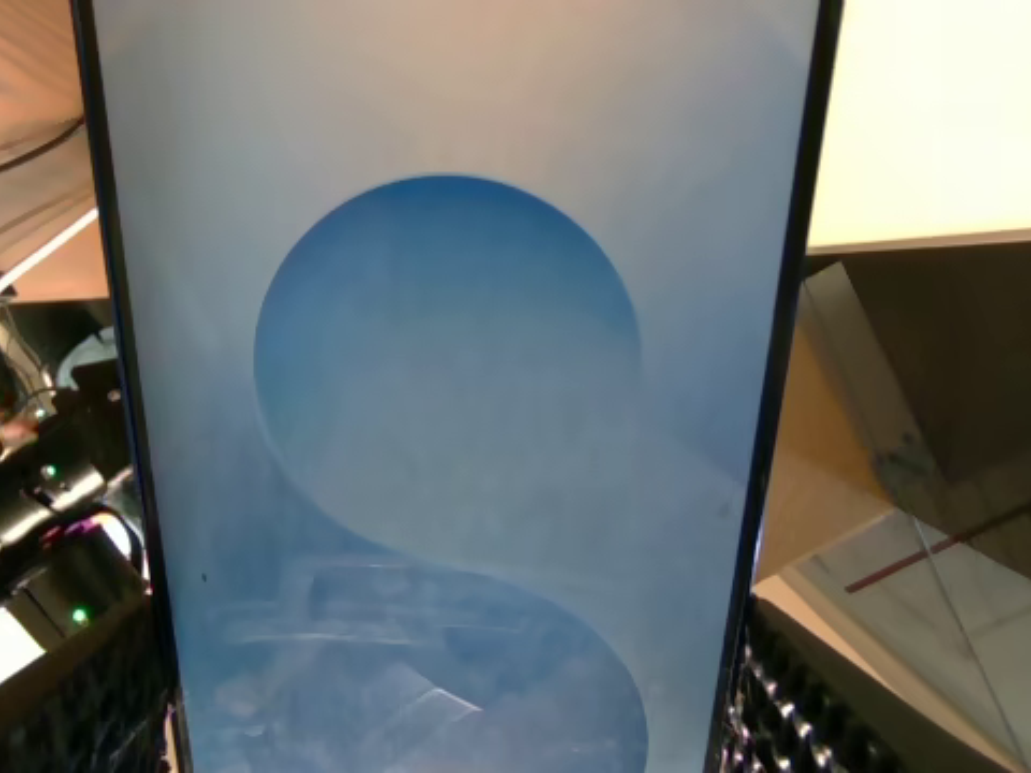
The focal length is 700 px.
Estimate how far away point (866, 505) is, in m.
0.973
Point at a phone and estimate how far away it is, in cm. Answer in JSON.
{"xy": [454, 200], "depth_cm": 7.6}
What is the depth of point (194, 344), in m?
0.080
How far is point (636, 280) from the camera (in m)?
0.079
